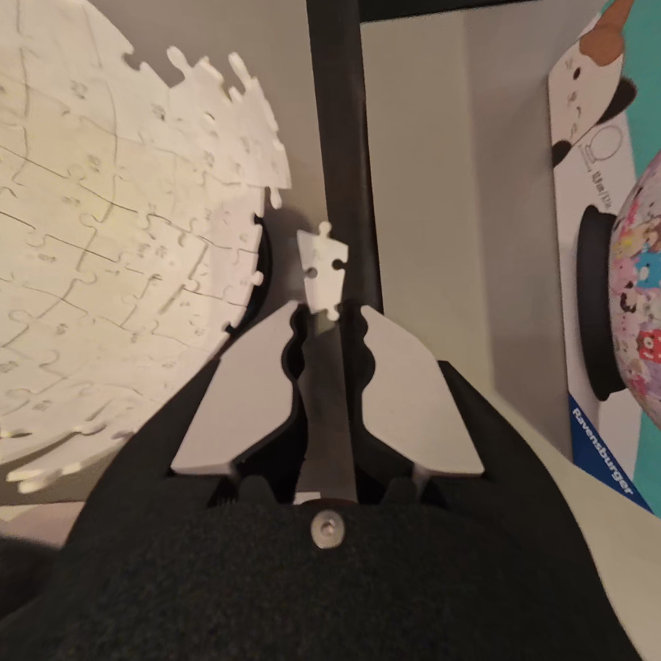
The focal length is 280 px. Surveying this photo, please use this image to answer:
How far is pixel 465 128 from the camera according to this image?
0.139 meters

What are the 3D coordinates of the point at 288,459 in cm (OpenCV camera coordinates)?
(-1.1, 3.2, 7.2)

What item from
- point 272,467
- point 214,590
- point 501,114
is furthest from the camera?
point 501,114

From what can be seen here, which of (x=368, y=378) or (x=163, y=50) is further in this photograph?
(x=163, y=50)

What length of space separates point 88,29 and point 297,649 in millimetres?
163

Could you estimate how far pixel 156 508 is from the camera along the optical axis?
5.5 cm

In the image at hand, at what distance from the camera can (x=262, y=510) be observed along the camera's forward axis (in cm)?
5.1

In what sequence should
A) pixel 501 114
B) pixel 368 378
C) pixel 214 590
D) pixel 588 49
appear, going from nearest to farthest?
pixel 214 590, pixel 368 378, pixel 588 49, pixel 501 114

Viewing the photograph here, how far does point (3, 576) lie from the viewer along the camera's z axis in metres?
0.148

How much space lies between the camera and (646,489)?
0.108m

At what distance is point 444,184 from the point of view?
0.462 feet

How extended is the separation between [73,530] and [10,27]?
0.459 ft

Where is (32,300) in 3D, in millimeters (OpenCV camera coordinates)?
(-120, -12, 115)

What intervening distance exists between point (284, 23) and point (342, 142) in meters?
0.063

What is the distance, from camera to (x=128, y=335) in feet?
0.418

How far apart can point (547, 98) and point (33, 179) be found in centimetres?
22.8

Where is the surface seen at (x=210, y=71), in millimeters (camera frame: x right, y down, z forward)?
(-37, -80, 88)

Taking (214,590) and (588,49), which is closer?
(214,590)

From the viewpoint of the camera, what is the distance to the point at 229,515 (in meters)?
0.050

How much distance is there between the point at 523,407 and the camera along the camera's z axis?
0.471 ft

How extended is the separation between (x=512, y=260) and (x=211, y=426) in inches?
5.94

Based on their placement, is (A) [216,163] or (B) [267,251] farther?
(B) [267,251]

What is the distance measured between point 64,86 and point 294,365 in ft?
0.414
